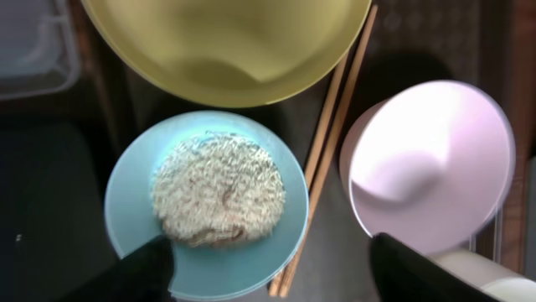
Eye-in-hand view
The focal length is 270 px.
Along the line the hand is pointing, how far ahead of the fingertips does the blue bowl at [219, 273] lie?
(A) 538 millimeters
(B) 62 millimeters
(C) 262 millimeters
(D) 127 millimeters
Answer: (B) 62 millimeters
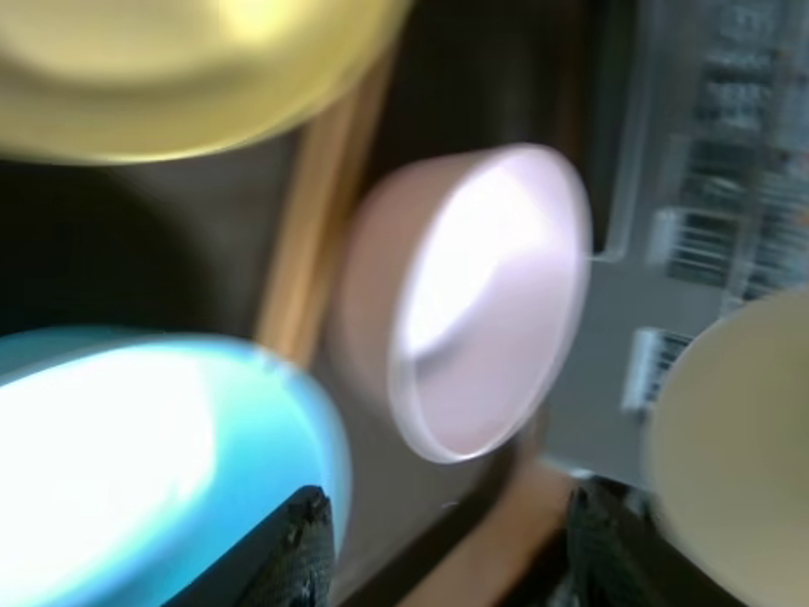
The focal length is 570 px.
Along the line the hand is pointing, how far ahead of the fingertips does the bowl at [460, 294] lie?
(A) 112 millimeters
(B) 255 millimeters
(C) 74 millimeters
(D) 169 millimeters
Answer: (D) 169 millimeters
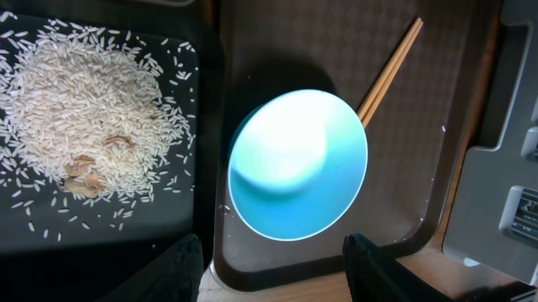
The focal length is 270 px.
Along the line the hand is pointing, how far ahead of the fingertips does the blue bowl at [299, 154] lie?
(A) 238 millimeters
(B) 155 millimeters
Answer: (B) 155 millimeters
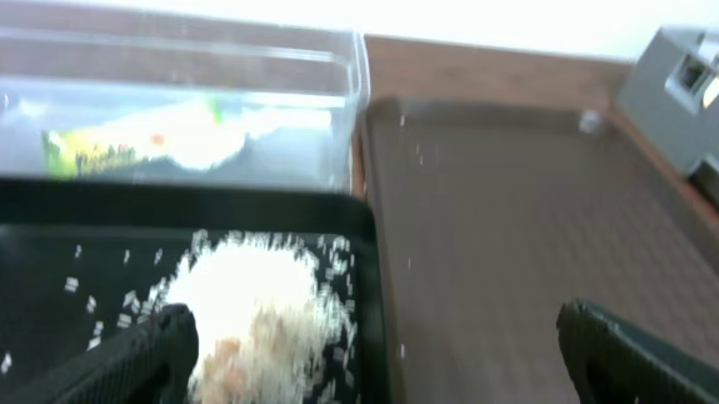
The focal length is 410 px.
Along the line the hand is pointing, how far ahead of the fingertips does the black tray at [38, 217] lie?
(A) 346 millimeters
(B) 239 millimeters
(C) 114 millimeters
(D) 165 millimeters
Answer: (D) 165 millimeters
